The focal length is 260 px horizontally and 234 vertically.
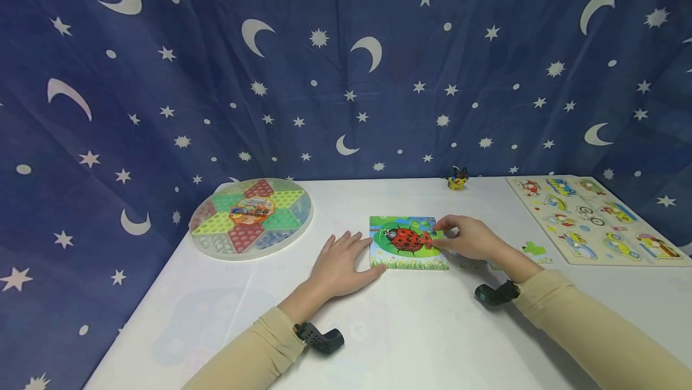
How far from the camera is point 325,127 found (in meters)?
0.623

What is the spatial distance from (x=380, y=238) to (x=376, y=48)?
0.417 metres

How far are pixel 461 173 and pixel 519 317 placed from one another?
36.5 cm

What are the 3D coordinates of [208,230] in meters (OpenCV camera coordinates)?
(-0.299, 0.085, 0.563)

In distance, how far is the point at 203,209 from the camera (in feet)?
2.067

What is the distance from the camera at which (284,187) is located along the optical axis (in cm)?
68.0

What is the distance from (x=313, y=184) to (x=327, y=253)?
293 mm

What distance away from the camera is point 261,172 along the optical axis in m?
0.721

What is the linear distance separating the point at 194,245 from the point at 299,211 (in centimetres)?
22.9

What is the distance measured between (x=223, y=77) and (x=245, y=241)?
37.7 centimetres

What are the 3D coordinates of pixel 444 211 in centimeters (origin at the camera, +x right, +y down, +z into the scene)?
(23.6, 4.3, 61.6)

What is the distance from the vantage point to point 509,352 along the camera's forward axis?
376mm

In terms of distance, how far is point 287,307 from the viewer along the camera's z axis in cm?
38.4

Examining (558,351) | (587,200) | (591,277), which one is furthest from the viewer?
(587,200)

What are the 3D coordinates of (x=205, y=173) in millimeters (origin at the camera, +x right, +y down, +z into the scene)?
(-375, -65, 691)

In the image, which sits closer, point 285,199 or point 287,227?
point 287,227

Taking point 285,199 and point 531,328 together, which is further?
point 285,199

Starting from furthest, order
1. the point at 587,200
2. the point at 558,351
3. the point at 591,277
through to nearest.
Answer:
the point at 587,200
the point at 591,277
the point at 558,351

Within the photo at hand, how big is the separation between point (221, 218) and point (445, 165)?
59.3cm

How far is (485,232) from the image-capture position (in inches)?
17.48

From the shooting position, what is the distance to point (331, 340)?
365 millimetres

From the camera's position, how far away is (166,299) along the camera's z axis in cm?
45.8
